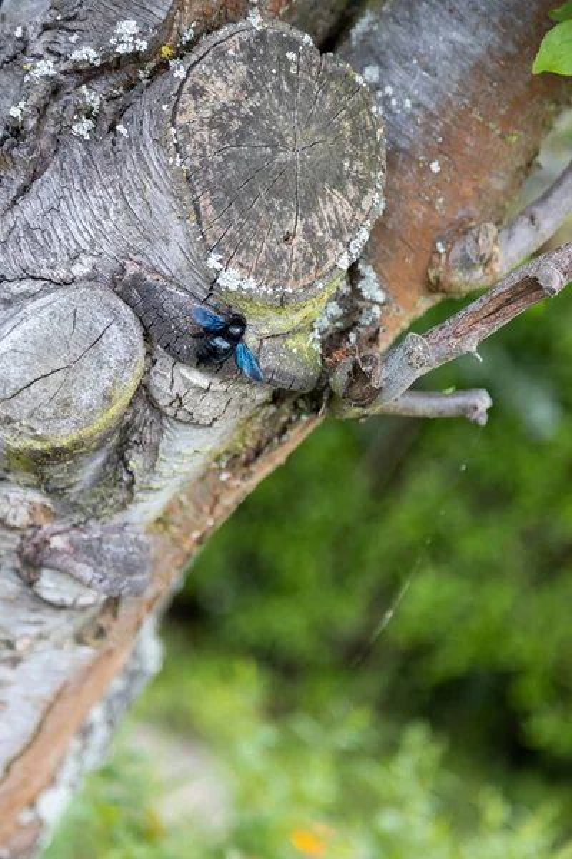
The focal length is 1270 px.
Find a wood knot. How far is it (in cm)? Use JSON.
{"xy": [279, 161], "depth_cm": 51.2}
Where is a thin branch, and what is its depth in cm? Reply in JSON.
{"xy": [425, 405], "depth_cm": 58.3}
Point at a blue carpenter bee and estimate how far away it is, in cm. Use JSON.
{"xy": [225, 342], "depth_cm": 52.9}
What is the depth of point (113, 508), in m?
0.588
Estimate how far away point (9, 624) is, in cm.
59.7
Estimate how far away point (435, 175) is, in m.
0.594
